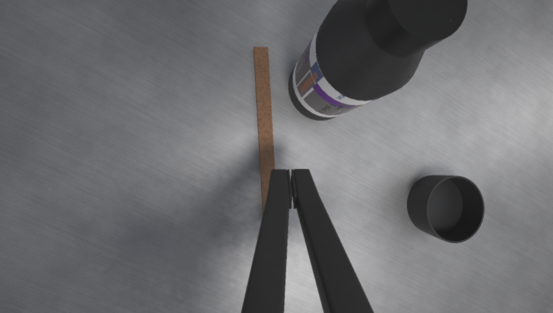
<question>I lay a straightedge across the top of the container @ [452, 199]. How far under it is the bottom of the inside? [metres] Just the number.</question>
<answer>0.016</answer>
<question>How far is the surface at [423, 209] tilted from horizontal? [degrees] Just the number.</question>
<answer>90</answer>
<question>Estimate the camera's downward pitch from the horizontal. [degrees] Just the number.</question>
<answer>80</answer>
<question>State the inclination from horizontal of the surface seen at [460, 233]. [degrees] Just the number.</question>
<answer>88</answer>
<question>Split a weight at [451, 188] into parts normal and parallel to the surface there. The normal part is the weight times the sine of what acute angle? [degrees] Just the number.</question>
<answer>90</answer>
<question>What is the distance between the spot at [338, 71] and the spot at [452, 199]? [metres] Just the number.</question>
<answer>0.158</answer>
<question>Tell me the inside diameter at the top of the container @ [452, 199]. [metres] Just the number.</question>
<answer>0.046</answer>
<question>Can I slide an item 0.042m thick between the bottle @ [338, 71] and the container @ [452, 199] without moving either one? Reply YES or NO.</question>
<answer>YES</answer>
